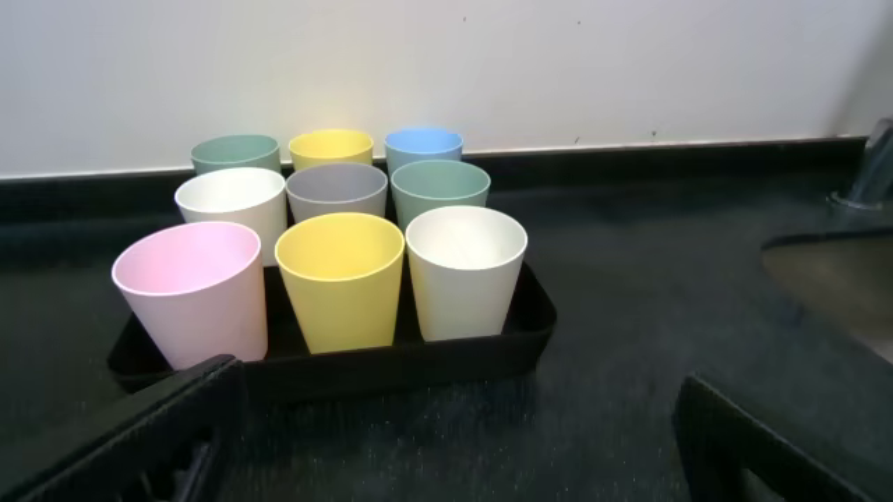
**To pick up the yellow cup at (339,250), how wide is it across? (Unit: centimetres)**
6.1 cm

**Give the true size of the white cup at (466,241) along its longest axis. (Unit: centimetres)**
8.7 cm

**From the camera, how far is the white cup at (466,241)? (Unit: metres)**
0.310 m

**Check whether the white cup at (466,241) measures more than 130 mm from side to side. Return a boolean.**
false

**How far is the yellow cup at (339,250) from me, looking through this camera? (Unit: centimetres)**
28.9 cm

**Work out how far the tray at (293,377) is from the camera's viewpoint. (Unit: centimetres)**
26.4 cm

